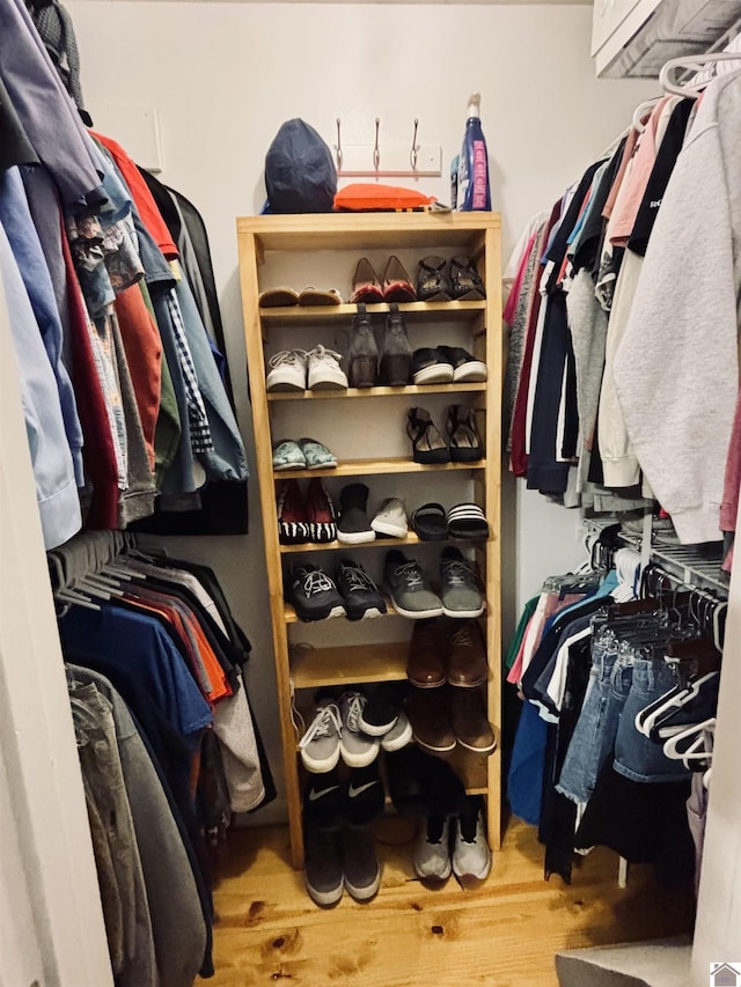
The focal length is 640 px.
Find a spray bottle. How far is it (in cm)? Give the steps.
Position in the image: (474, 163)
Edges: (472, 211), (474, 93)
Size in the image = sqrt((474 - 472)**2 + (211 - 93)**2) = 118 px
Physical size ~ 25.6 cm
Distance from the camera = focal length * physical size / size in the image = 640 * 25.6 / 118 = 138.8 cm
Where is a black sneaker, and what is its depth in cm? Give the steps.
Position in the image: (322, 864)
Edges: (309, 819), (328, 906)
Size in the image = sqrt((328 - 309)**2 + (906 - 819)**2) = 89 px
Physical size ~ 20.9 cm
Distance from the camera = focal length * physical size / size in the image = 640 * 20.9 / 89 = 150.3 cm
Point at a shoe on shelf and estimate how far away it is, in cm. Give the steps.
Position in the image: (470, 844)
Edges: (470, 795), (470, 886)
Size in the image = 886 - 795 = 91 px
Physical size ~ 21.8 cm
Distance from the camera = focal length * physical size / size in the image = 640 * 21.8 / 91 = 153.3 cm
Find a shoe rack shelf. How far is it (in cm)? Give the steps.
Position in the image: (366, 444)
Edges: (301, 866), (366, 213)
Size in the image = sqrt((366 - 301)**2 + (866 - 213)**2) = 656 px
Physical size ~ 156.0 cm
Distance from the camera = focal length * physical size / size in the image = 640 * 156.0 / 656 = 152.2 cm
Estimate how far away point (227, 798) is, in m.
1.415
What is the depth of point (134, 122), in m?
1.421
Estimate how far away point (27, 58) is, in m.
0.753
